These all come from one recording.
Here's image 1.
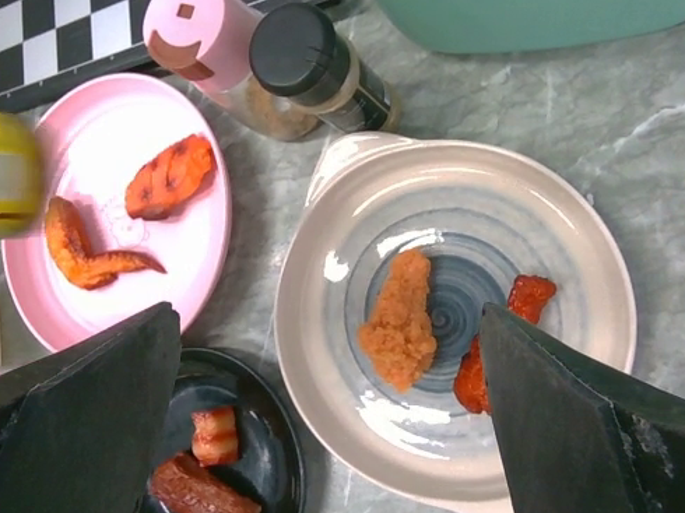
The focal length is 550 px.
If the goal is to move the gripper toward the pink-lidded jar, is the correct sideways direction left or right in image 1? left
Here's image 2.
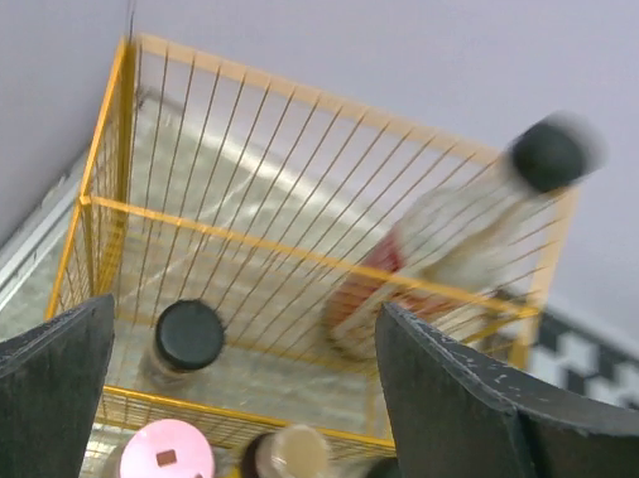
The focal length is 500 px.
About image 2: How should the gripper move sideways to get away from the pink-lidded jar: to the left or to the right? right
